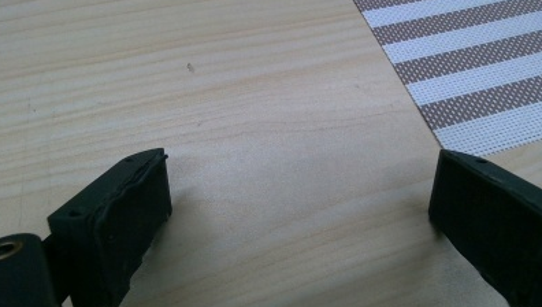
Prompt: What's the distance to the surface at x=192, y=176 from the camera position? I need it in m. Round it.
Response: Approx. 0.10 m.

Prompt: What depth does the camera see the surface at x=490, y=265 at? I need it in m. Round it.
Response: Approx. 0.07 m.

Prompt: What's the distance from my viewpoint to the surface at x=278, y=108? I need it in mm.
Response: Approx. 117 mm.

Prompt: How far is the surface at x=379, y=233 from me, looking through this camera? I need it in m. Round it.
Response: Approx. 0.09 m.

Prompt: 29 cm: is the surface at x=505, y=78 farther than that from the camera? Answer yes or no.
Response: No.

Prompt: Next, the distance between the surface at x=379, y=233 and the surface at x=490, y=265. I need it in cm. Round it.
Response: Approx. 3 cm.

